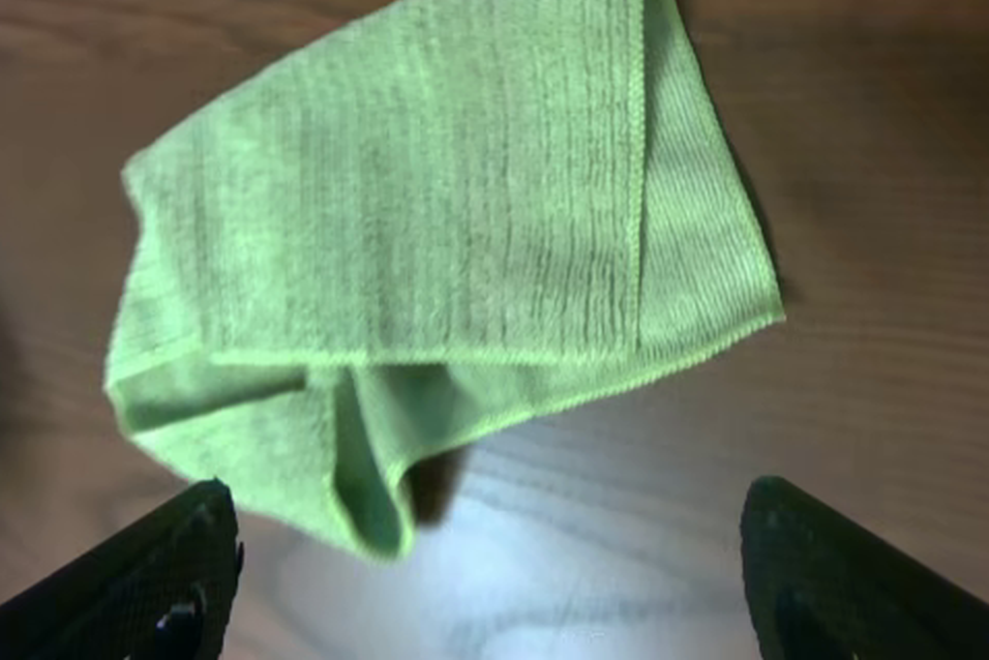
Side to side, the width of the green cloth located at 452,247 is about 15.9 centimeters.
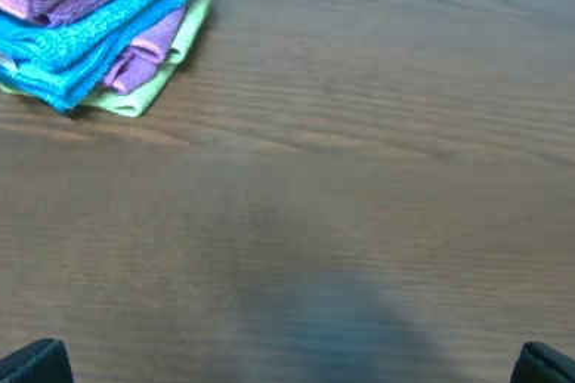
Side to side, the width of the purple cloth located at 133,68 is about 2.2 centimeters.
